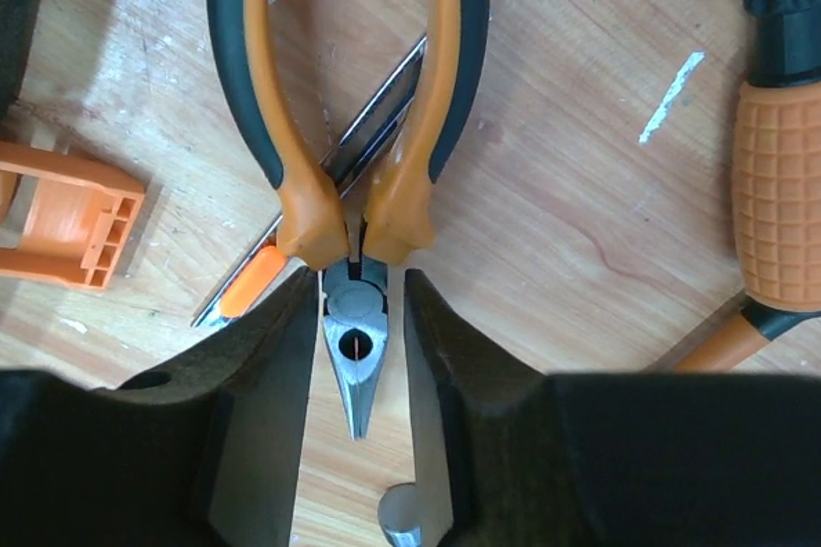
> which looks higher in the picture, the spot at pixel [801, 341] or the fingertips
The fingertips
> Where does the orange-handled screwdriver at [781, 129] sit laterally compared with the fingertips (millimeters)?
100 mm to the right
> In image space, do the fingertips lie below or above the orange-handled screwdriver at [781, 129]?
Below
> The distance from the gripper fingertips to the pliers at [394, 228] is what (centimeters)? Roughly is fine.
3 cm
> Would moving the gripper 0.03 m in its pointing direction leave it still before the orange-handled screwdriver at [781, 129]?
No
